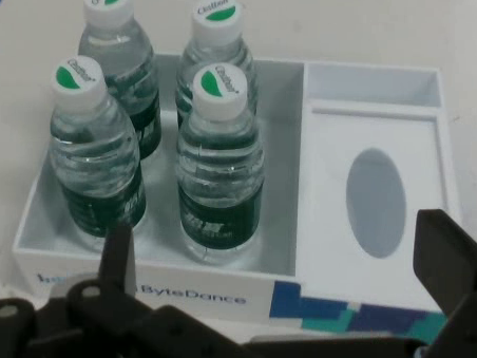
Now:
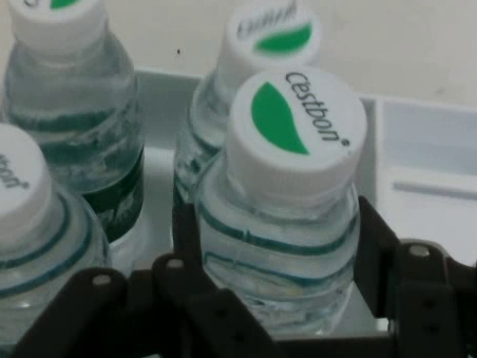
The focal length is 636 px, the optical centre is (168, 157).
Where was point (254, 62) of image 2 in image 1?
[205, 26]
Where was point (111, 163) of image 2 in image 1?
[139, 95]
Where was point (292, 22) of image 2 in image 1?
[225, 6]
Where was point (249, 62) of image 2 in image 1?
[203, 26]
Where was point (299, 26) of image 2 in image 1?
[228, 8]
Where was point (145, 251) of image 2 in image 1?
[163, 176]
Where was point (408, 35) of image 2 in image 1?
[348, 37]
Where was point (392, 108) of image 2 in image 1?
[315, 72]
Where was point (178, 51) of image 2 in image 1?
hidden
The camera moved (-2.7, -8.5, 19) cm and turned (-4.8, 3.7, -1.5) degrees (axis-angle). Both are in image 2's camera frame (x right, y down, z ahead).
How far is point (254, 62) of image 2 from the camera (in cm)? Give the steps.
In image 1: (205, 26)
Lens distortion: small
Corrected for the turn = (205, 26) rotated by (4.8, -3.7, 1.5) degrees = (168, -30)
Parallax in y = -30 - 62 = -92 px
Pixels from centre = -30 - 157 = -187 px
Depth = (focal length * move down - pixels from centre * move ahead) / parallax = (636 * (-8.5) - (-187) * 19) / (-92) = (-5406 - (-3553)) / (-92) = -1853 / (-92) = 20.1 cm
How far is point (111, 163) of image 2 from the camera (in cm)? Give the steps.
In image 1: (139, 95)
Lens distortion: small
Corrected for the turn = (139, 95) rotated by (4.8, -3.7, 1.5) degrees = (99, 39)
Parallax in y = 39 - 163 = -124 px
Pixels from centre = 39 - 157 = -118 px
Depth = (focal length * move down - pixels from centre * move ahead) / parallax = (636 * (-8.5) - (-118) * 19) / (-124) = (-5406 - (-2242)) / (-124) = -3164 / (-124) = 25.5 cm
